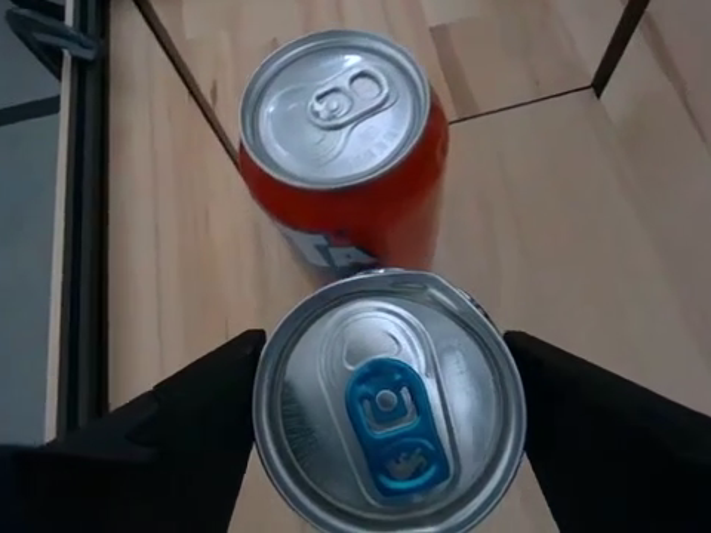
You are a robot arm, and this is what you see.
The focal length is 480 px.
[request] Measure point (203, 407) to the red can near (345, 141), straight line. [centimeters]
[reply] 7.7
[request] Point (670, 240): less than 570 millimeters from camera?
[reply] yes
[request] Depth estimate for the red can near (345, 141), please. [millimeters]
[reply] 123
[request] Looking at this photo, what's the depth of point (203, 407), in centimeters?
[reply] 6.9
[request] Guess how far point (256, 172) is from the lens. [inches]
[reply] 4.9
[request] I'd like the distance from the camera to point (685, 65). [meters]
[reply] 0.312
